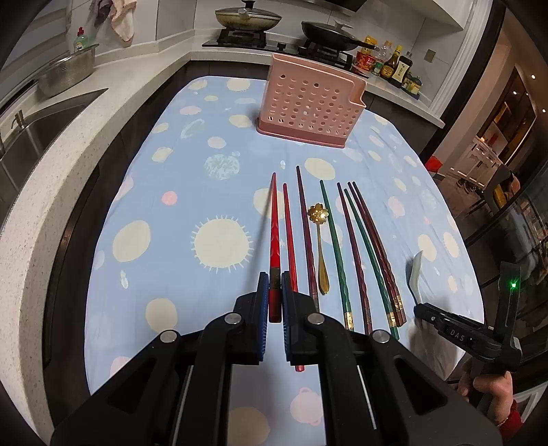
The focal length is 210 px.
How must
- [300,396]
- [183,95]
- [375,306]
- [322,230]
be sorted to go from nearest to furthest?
[300,396] < [375,306] < [322,230] < [183,95]

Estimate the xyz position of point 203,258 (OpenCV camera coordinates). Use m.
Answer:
(-0.075, 0.038, 0.213)

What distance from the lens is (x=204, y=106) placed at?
38.2cm

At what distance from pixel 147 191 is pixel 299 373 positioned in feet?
0.905

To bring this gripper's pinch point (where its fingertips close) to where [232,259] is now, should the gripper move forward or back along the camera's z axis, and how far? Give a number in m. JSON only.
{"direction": "forward", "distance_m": 0.090}

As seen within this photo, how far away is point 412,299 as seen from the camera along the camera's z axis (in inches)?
9.35

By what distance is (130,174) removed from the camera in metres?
0.245

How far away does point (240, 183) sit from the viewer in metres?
0.281

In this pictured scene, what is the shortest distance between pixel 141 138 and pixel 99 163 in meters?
0.192

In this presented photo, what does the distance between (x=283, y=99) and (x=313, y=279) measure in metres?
0.280

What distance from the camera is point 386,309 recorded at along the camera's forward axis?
0.221 metres

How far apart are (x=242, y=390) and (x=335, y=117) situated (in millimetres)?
418

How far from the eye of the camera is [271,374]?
6.35 inches

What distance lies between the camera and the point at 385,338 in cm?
6.3

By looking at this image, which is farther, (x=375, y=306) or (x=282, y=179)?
(x=282, y=179)

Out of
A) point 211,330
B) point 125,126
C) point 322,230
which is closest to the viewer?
point 211,330

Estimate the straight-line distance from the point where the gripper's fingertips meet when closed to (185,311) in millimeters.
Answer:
110

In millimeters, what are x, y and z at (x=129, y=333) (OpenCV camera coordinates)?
(-141, 108, 148)

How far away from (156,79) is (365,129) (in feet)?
1.807

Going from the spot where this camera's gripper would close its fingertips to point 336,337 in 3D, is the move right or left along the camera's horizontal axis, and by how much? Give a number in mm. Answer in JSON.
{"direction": "right", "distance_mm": 23}

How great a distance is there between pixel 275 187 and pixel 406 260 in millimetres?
227

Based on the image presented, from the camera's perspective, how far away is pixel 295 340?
71 millimetres

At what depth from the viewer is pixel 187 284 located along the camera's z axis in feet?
0.635

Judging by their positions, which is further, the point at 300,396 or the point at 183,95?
the point at 183,95

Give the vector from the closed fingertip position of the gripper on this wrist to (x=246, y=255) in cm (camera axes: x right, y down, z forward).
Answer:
(-3.0, 0.1, 9.7)

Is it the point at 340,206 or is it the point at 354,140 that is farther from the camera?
the point at 354,140

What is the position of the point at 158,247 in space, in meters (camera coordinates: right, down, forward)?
(-0.127, 0.027, 0.205)
